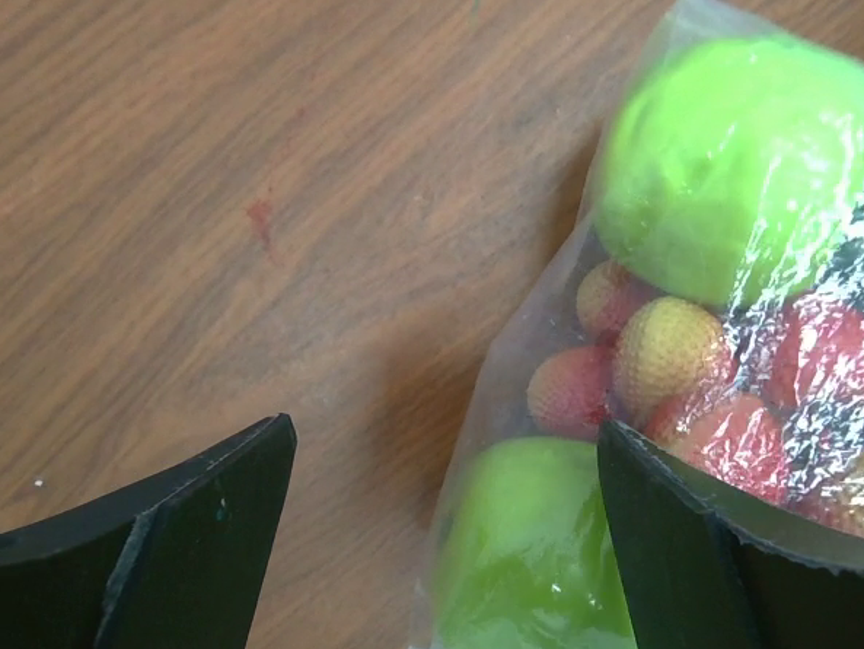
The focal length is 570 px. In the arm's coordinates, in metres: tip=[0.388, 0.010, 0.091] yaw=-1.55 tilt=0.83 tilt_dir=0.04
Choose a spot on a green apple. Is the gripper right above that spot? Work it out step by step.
Green apple: at (532, 554)
Spot straight below the gripper: (455, 399)
Gap right in the image ≈ 0.022 m
Gap up in the image ≈ -0.030 m
Image right, in the arm's axes = (cos(yaw), sin(yaw)) = (cos(-1.55), sin(-1.55)) = (0.021, -1.000)
Image up, in the arm's axes = (-sin(yaw), cos(yaw)) = (1.000, 0.021)
Move = gap right × image right + gap up × image up = 0.022 × (0.021, -1.000) + (-0.030) × (1.000, 0.021) = (-0.030, -0.023) m
Target = tip + move = (0.388, 0.010) + (-0.030, -0.023) = (0.358, -0.013) m
Length of the move = √((-0.030)² + (-0.023)²) = 0.038 m
Lined up (within 0.02 m)? 0.038 ≥ 0.02, so no
